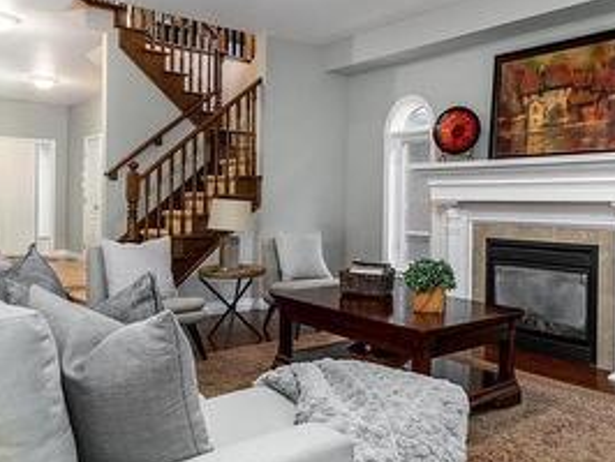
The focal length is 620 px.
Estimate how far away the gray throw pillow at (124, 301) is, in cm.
191.2
